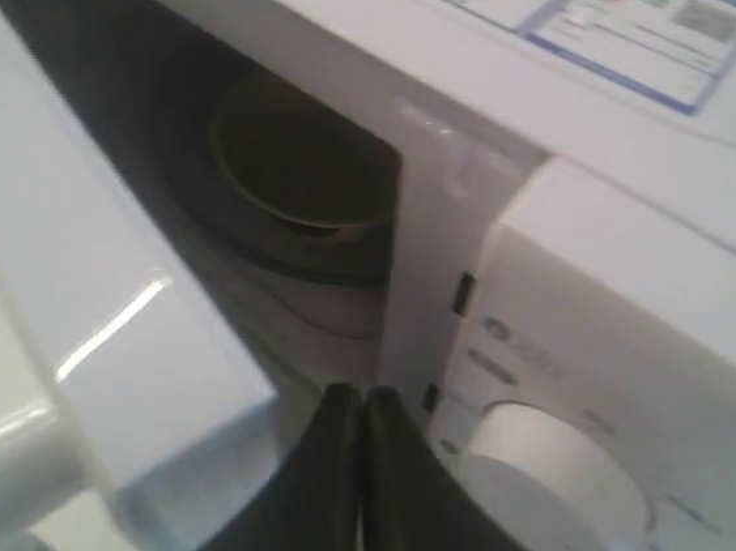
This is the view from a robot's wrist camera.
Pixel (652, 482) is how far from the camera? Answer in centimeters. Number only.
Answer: 14.6
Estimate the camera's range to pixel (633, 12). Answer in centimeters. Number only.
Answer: 16.8
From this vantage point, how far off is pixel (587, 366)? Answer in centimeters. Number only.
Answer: 13.5
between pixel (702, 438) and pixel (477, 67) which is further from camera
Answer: pixel (477, 67)
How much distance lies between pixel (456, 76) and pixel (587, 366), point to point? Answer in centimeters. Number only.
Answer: 7.1
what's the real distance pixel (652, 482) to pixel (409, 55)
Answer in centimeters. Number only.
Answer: 11.2
